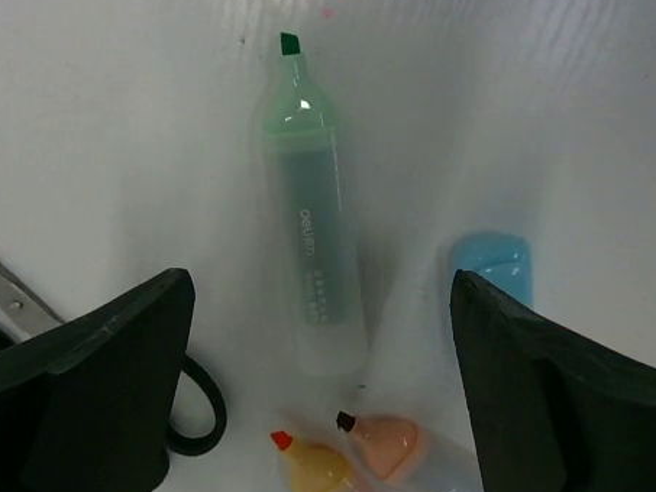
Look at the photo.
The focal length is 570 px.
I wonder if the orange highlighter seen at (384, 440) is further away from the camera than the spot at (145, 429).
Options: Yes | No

Yes

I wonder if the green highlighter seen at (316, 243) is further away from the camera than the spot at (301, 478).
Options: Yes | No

No

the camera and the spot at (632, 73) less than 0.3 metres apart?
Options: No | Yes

Yes

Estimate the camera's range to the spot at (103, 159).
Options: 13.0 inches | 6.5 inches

6.5 inches

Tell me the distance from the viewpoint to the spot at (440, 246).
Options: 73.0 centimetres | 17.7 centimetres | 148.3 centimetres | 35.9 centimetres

17.7 centimetres

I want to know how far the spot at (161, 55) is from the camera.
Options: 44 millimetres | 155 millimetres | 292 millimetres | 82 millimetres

155 millimetres

